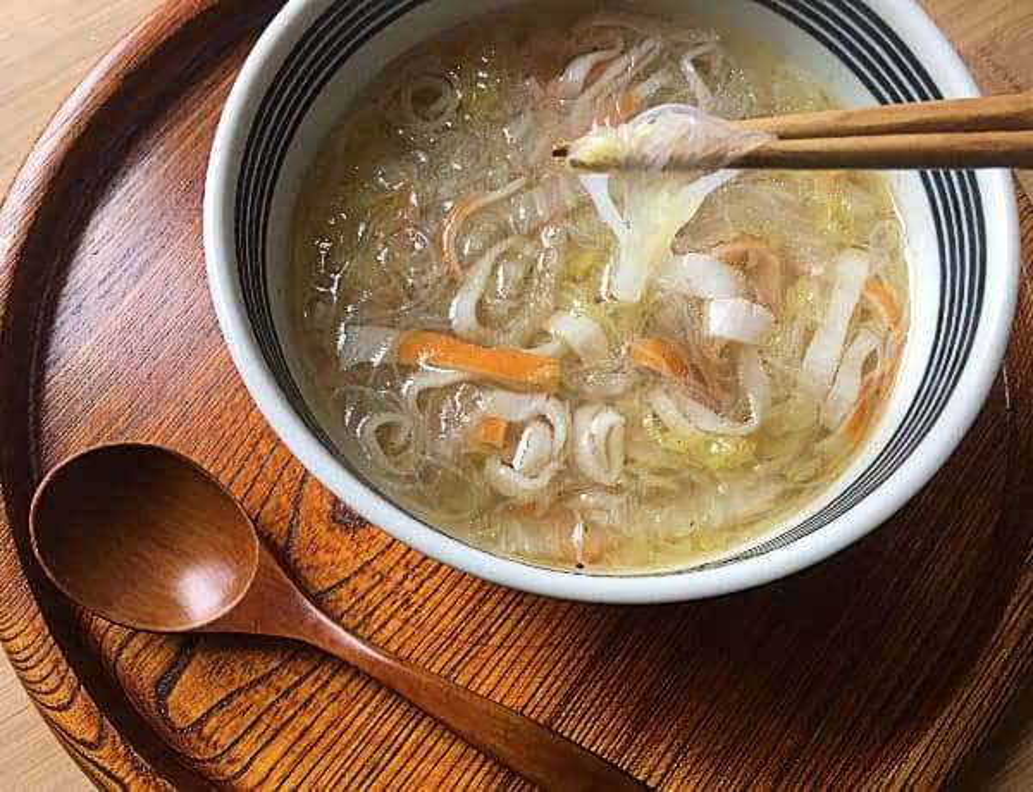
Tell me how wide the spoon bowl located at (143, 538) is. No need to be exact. Approx. 0.03 m.
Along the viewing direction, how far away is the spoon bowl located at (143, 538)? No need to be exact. Approx. 0.34 m.
